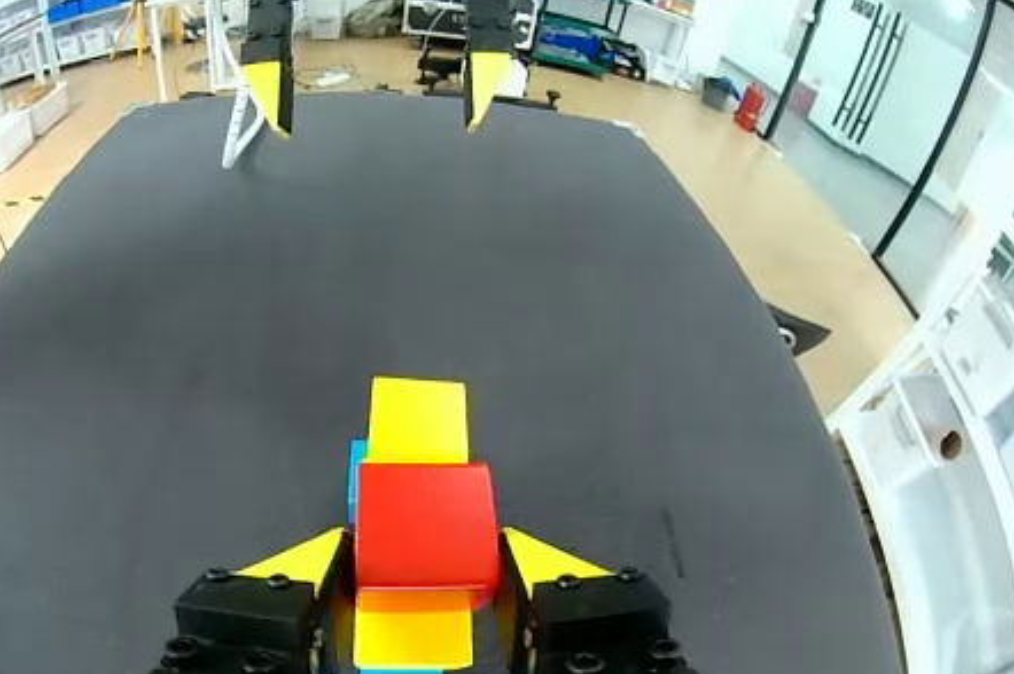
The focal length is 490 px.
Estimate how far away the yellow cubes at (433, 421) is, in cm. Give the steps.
Actual span ≈ 3.1 cm
Endpoints: (370, 418), (468, 424)
Apparent span = √((468 − 370)² + (424 − 418)²) = 98 px
Depth = focal length × actual span / apparent span = 490 × 3.1 / 98 = 15.5 cm
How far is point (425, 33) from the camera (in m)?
3.03
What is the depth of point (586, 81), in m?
3.26
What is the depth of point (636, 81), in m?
3.60
